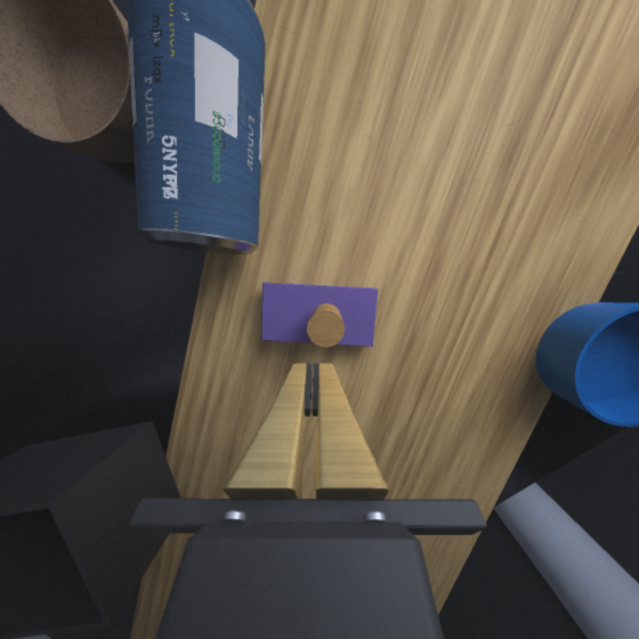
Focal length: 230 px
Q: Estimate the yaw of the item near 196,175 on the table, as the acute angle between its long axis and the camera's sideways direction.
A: 85 deg
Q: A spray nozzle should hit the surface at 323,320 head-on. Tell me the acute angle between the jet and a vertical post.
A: 0 deg
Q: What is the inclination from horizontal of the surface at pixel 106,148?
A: 84 deg
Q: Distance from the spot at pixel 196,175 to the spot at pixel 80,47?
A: 16.3 centimeters
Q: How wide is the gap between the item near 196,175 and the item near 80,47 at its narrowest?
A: 0.8 centimeters
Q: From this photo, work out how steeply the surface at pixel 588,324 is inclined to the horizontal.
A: 86 deg
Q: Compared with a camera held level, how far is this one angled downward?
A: 80 deg
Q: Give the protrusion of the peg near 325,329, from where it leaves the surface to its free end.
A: 3.9 centimeters
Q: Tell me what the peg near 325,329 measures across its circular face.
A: 2.2 centimeters
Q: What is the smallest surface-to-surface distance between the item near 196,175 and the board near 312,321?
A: 2.1 centimeters
